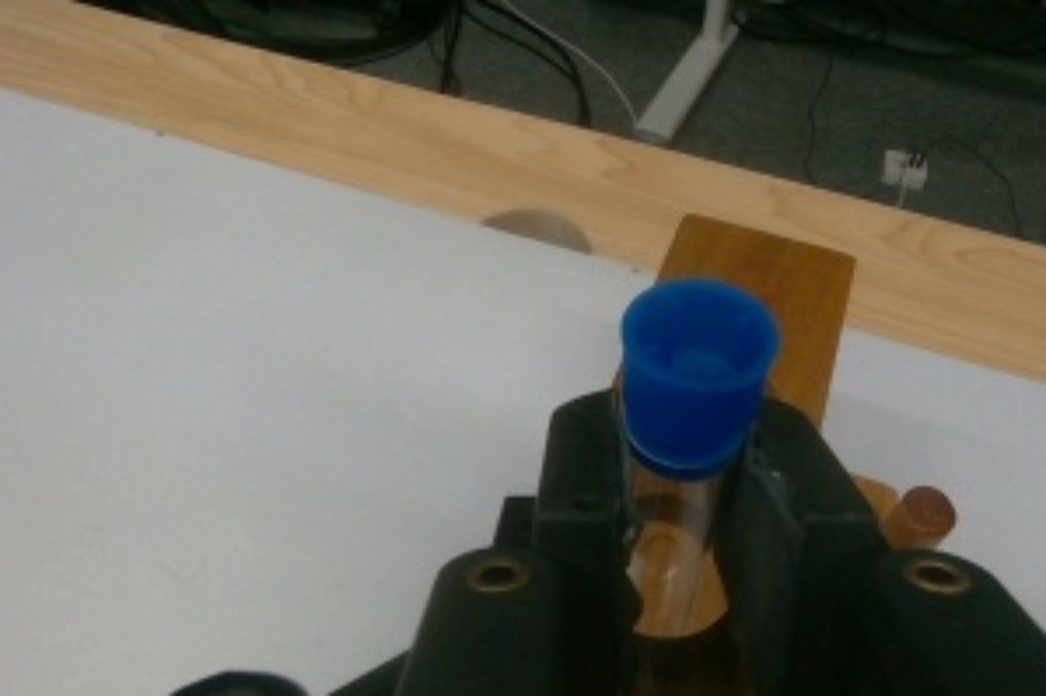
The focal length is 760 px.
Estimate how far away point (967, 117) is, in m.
1.443
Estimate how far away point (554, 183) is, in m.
0.324
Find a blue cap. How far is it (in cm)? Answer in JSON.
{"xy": [697, 327], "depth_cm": 7.7}
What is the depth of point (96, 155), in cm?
29.2
